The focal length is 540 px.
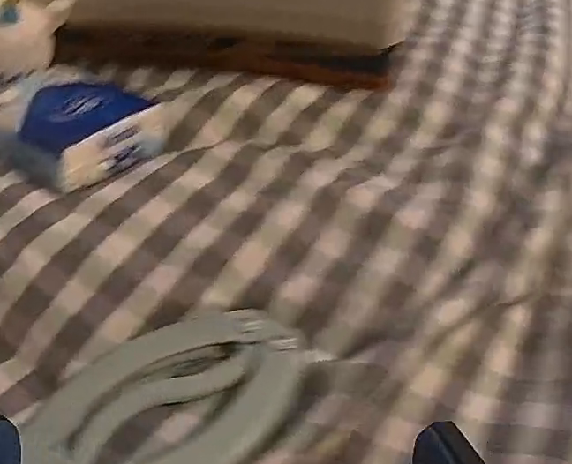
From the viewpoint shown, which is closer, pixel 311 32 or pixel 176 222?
pixel 176 222

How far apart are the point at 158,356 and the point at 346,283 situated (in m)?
0.06

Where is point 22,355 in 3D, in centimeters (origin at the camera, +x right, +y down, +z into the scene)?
(-7.7, 3.6, 14.4)

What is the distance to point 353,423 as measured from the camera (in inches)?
5.44

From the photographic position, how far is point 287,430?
134mm

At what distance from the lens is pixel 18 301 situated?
0.489 feet

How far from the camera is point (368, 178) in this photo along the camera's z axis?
0.20 meters

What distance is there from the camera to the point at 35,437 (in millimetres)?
127

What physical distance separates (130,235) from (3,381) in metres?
0.06

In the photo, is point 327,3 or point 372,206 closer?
point 372,206

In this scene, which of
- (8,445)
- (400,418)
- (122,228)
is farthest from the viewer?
(122,228)

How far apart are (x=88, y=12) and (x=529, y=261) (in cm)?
20.1

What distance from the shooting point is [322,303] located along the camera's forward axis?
16.0 cm

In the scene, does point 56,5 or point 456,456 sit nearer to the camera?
point 456,456

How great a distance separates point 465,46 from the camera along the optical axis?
0.27 m

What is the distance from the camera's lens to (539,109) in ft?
0.72

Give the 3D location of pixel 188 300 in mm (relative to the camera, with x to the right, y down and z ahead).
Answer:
(-28, 20, 157)

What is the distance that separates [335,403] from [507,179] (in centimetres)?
10.9

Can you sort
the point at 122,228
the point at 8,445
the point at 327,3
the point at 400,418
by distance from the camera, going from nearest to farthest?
the point at 8,445 → the point at 400,418 → the point at 122,228 → the point at 327,3

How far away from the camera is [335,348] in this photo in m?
0.15

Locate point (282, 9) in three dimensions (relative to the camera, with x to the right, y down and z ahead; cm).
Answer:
(0.0, -9.0, 20.7)

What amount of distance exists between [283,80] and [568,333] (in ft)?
0.51
